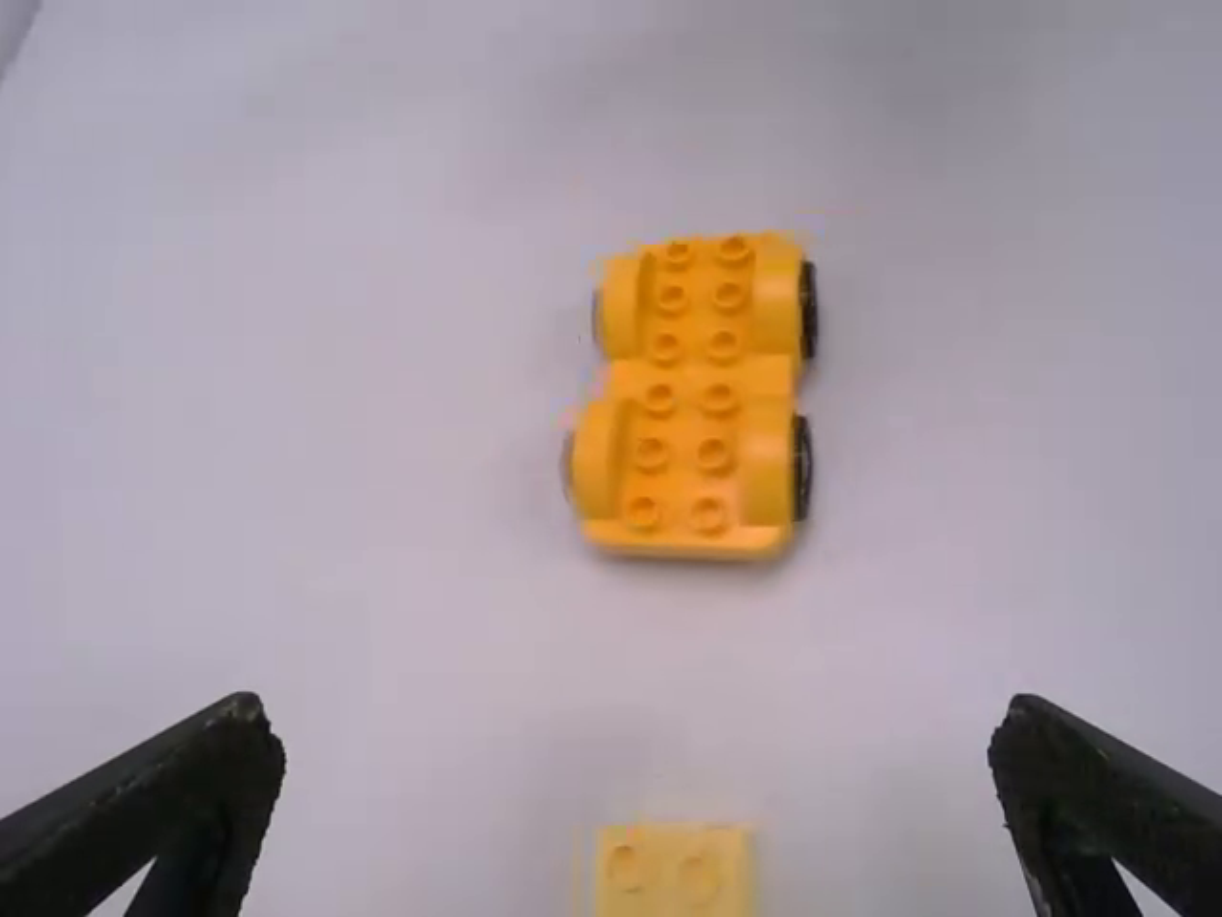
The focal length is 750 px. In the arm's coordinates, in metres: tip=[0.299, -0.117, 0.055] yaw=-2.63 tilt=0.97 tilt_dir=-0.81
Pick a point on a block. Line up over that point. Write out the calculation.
Block: at (673, 874)
Spot straight below the gripper: (765, 785)
Error right in the image: about -0.016 m
Error up in the image: about -0.017 m
Image right, in the arm's axes = (cos(yaw), sin(yaw)) = (cos(-2.63), sin(-2.63)) = (-0.872, -0.490)
Image up, in the arm's axes = (-sin(yaw), cos(yaw)) = (0.490, -0.872)
Move = error right * image right + error up * image up = -0.016 * (-0.872, -0.490) + (-0.017) * (0.490, -0.872) = (0.006, 0.023) m
New position = tip + move = (0.299, -0.117) + (0.006, 0.023) = (0.305, -0.094) m
Length of the move = sqrt(0.006^2 + 0.023^2) = 0.024 m
Lined up already (within 0.02 m)? 0.024 >= 0.02, so no
